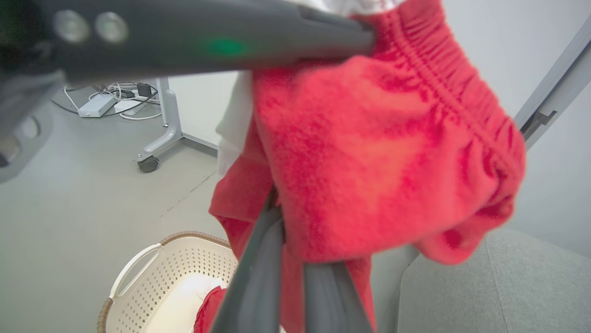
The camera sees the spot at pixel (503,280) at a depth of 29.1 cm.
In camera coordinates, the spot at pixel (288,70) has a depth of 6.4 cm.
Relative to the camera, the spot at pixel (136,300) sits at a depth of 41.2 cm.
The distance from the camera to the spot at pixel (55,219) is 59.0 cm.
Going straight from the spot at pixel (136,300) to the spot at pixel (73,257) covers 27.2 cm.
